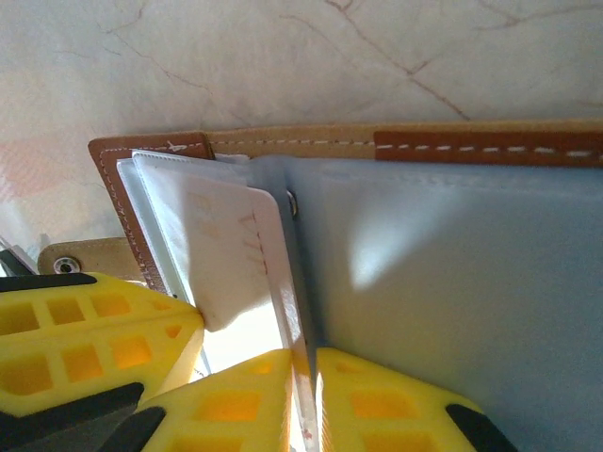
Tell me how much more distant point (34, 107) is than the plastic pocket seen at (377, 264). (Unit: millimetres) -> 87
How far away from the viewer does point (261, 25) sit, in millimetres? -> 68
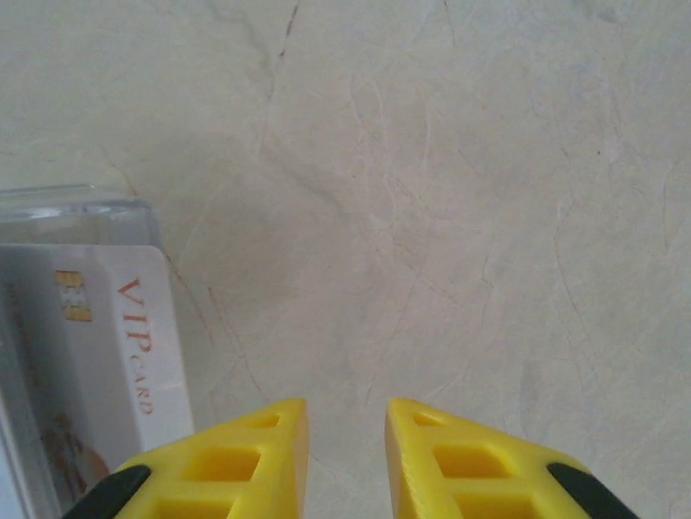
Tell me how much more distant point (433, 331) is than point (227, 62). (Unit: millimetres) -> 46
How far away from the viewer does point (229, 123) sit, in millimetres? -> 139
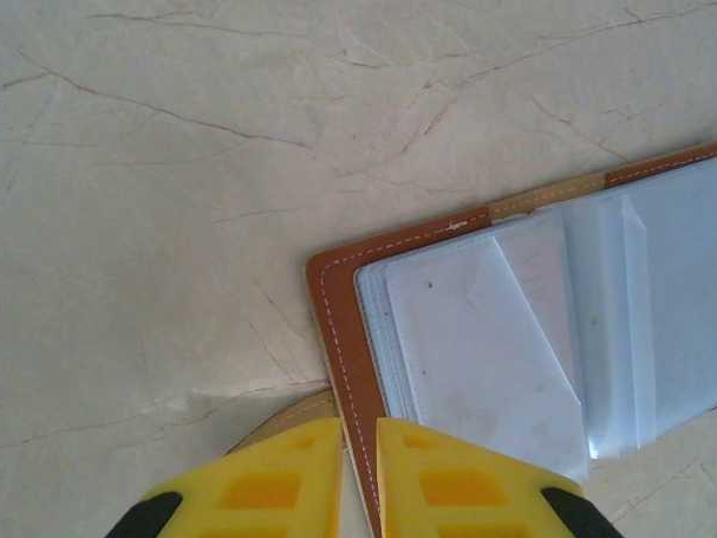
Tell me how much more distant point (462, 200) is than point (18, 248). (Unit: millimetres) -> 33
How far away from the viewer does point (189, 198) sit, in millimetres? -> 116
